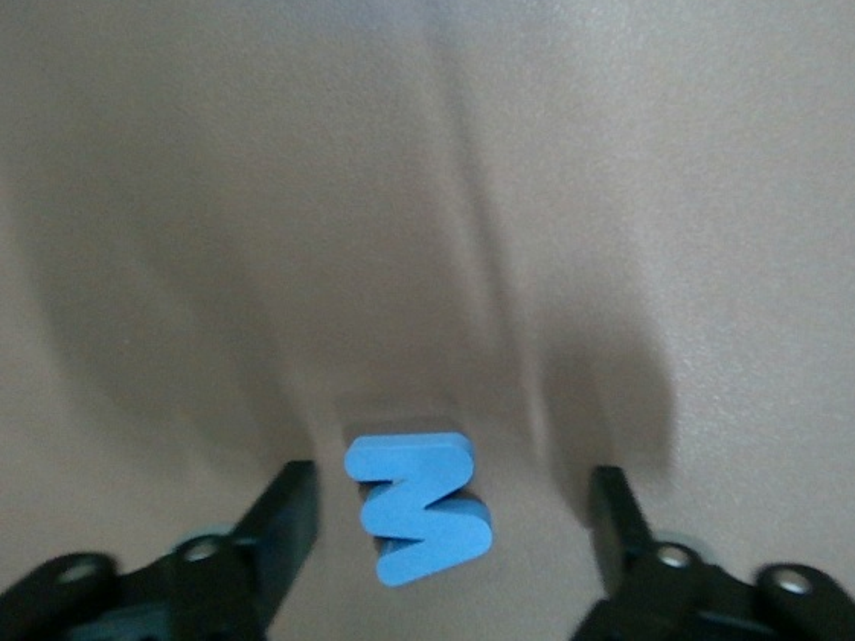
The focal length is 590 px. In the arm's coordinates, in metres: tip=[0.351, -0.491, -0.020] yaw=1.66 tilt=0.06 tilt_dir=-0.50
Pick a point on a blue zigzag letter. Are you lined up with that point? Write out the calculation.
Blue zigzag letter: at (419, 507)
Going straight down, the gripper lands at: (455, 505)
Offset right in the picture ≈ -0.006 m
Offset up in the picture ≈ 0.010 m
Picture right, in the arm's axes = (cos(yaw), sin(yaw)) = (cos(1.66), sin(1.66)) = (-0.089, 0.996)
Picture up, in the arm's axes = (-sin(yaw), cos(yaw)) = (-0.996, -0.089)
Move = offset right × picture right + offset up × picture up = -0.006 × (-0.089, 0.996) + 0.010 × (-0.996, -0.089) = (-0.009, -0.007) m
Goal = tip + move = (0.351, -0.491) + (-0.009, -0.007) = (0.342, -0.498) m
Length of the move = √((-0.009)² + (-0.007)²) = 0.011 m
Lined up (within 0.02 m)? 0.011 < 0.02, so yes
